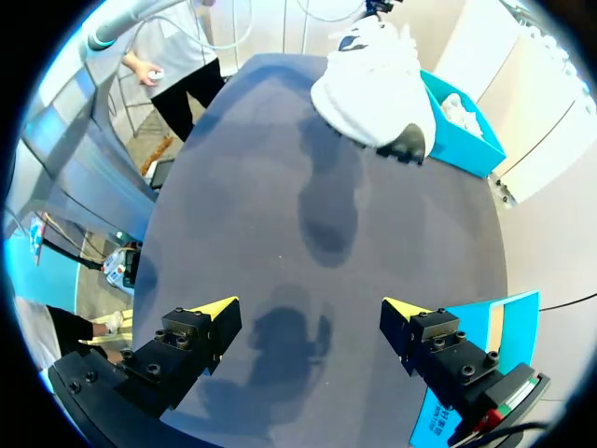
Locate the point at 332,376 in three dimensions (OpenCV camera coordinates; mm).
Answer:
(37, 256, 272)

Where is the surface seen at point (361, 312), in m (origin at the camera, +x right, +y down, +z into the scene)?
(0.088, 0.145, 0.317)

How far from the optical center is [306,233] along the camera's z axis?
35.7 cm

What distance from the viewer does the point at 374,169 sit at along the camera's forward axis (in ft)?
1.387

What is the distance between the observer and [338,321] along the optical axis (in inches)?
12.15

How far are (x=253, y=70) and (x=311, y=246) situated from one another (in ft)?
2.393

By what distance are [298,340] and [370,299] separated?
14.6 cm

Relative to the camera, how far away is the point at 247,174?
390mm

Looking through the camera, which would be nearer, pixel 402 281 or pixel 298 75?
pixel 402 281

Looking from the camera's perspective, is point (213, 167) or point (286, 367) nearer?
point (286, 367)

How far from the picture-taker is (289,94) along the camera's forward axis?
0.502 m

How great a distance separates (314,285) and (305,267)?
3.5 centimetres

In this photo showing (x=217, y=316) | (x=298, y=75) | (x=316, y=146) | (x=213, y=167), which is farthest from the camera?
(x=298, y=75)

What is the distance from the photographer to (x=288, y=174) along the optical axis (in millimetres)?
397

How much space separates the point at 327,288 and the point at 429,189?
1.150ft

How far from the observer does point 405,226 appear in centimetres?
38.1

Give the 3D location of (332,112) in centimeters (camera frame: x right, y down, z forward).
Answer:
(1.7, -9.4, 13.8)

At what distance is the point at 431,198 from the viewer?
0.414 metres

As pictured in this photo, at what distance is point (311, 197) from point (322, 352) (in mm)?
289

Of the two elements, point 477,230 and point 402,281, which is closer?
point 402,281

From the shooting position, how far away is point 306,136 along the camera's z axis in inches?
17.28

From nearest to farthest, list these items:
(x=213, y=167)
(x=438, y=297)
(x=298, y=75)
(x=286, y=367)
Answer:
(x=286, y=367) → (x=438, y=297) → (x=213, y=167) → (x=298, y=75)

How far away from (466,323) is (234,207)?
1.885 feet
